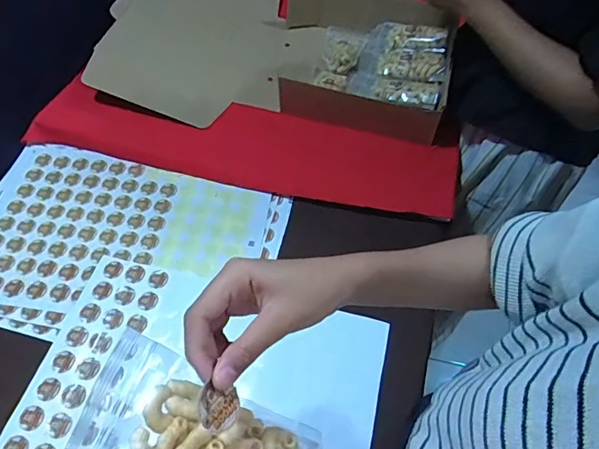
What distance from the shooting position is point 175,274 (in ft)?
2.391

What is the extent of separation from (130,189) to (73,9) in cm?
37.9

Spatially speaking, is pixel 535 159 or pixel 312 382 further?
pixel 535 159

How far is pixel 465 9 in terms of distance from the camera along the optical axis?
0.742 m

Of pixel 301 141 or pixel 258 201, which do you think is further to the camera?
pixel 301 141

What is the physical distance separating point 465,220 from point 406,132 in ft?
0.817

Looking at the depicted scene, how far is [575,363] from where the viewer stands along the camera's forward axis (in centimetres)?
27.4

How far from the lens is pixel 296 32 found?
108.6cm

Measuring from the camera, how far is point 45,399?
63.1cm

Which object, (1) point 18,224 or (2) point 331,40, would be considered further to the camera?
(2) point 331,40

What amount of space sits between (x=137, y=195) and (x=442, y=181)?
2.233ft

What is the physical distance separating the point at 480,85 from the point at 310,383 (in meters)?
0.578

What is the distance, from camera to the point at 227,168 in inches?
42.70

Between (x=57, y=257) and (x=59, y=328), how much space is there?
12.7 centimetres

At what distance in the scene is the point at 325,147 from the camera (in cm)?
101.7

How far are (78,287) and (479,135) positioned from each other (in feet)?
2.451

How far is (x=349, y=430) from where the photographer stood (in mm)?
618

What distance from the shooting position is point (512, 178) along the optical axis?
84.5 centimetres

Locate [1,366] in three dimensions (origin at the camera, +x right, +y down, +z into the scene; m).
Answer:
(-0.496, 0.236, 0.763)

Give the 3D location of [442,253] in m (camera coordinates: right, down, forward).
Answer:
(0.124, 0.026, 0.399)

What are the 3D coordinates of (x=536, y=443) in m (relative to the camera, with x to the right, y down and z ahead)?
(0.141, 0.130, 0.272)

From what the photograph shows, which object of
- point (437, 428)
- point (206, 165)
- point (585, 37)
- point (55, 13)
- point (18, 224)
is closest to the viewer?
point (437, 428)

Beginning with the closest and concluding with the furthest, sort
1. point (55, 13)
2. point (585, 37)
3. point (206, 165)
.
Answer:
point (585, 37)
point (55, 13)
point (206, 165)
